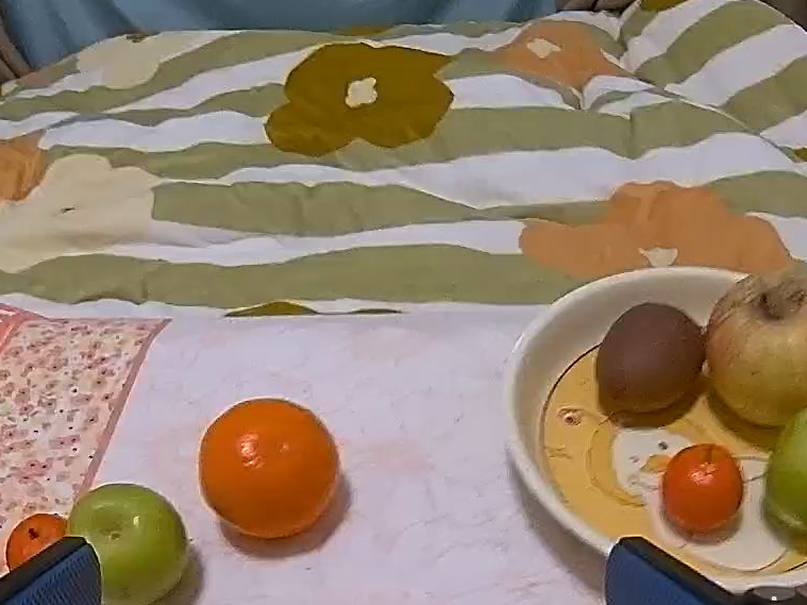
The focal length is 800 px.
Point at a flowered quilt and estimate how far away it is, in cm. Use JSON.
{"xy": [415, 166], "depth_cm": 91.6}
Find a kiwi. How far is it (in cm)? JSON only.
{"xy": [651, 353], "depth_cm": 35.6}
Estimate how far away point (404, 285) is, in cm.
77.2
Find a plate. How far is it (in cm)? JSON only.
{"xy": [591, 464], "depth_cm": 35.3}
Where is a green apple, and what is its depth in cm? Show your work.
Pixel: (136, 536)
Opposite edges: (104, 485), (160, 597)
Size in pixels = sqrt((160 - 104)^2 + (597 - 485)^2) = 125 px
Real size: about 5.3 cm
Distance = focal length * real size / size in pixels = 800 * 5.3 / 125 = 33.9 cm
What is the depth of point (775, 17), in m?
0.98
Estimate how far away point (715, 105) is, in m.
1.01
